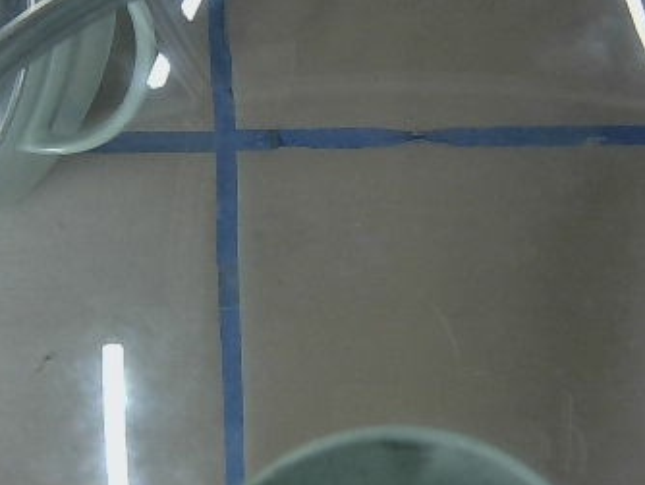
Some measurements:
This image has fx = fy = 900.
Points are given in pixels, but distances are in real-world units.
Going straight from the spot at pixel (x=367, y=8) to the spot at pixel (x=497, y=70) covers 6.8cm.
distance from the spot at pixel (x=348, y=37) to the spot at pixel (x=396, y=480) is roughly 30.8cm
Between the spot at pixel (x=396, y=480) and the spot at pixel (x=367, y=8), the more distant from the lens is the spot at pixel (x=367, y=8).
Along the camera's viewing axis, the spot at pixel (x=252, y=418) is 46.8cm out.
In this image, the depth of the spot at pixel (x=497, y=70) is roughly 42.3cm.
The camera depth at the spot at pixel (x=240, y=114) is 42.5cm.
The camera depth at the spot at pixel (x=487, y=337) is 46.0cm.
